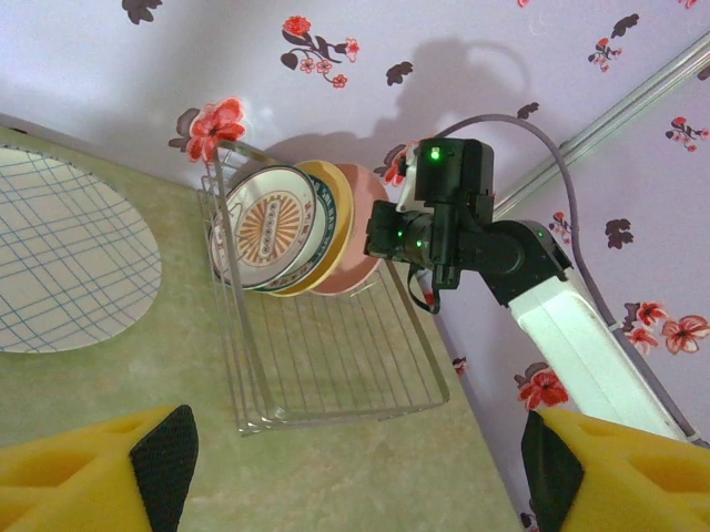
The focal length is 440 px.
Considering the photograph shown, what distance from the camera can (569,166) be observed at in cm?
86.6

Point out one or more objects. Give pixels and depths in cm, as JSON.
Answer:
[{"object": "checked plate", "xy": [57, 266], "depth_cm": 44.9}, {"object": "table", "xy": [166, 366], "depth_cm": 48.4}]

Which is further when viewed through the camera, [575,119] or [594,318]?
[575,119]

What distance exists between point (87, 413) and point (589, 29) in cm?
82.7

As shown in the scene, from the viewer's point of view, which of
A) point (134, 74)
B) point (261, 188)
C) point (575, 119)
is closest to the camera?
point (134, 74)

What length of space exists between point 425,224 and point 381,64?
0.998 feet

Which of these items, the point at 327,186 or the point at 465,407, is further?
the point at 465,407

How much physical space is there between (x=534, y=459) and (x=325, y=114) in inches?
24.35

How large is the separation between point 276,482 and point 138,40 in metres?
0.528

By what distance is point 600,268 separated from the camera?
2.597 feet

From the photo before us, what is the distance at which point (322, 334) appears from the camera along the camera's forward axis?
2.258ft

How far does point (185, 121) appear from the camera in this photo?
1.931ft

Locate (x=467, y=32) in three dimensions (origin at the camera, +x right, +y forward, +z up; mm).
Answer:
(157, 606, 326)

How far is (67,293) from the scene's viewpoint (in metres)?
0.439

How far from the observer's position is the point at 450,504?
2.155ft

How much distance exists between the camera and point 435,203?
0.416 meters

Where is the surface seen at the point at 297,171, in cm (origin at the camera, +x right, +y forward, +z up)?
(-7.6, 58.1, 12.6)

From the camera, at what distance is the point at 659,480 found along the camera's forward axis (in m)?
0.067
